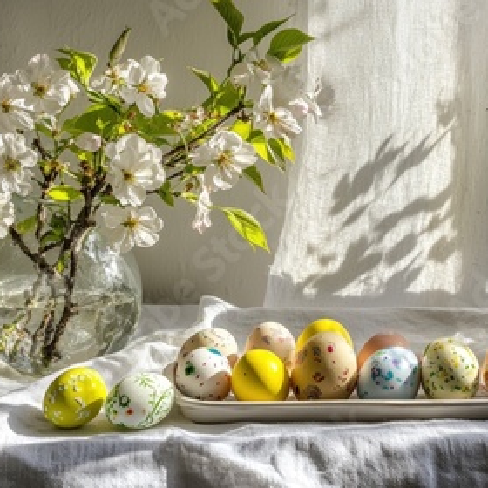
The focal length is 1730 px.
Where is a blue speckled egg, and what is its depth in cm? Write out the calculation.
Position in the image: (389, 375)
Opposite edges: (358, 386), (419, 365)
Size in the image = sqrt((419 - 358)**2 + (386 - 365)**2) = 65 px
Real size ~ 5.3 cm
Depth = focal length * real size / size in the image = 1730 * 5.3 / 65 = 141.1 cm
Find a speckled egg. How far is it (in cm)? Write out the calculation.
Position in the image: (140, 401)
Opposite edges: (107, 413), (173, 389)
Size in the image = sqrt((173 - 107)**2 + (413 - 389)**2) = 70 px
Real size ~ 5.7 cm
Depth = focal length * real size / size in the image = 1730 * 5.7 / 70 = 140.9 cm
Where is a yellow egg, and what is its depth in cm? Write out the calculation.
Position in the image: (74, 398)
Opposite edges: (47, 419), (101, 377)
Size in the image = sqrt((101 - 47)**2 + (419 - 377)**2) = 68 px
Real size ~ 5.6 cm
Depth = focal length * real size / size in the image = 1730 * 5.6 / 68 = 142.5 cm
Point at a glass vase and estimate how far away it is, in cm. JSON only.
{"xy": [44, 309], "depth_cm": 155.0}
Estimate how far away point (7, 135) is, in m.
1.440
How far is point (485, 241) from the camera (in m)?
1.797
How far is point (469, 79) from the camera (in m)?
1.774
